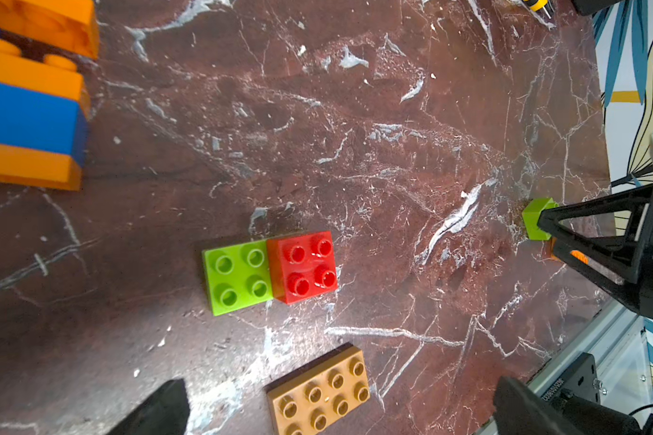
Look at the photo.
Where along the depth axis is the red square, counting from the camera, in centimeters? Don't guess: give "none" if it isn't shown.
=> Somewhere near 16.9 cm.
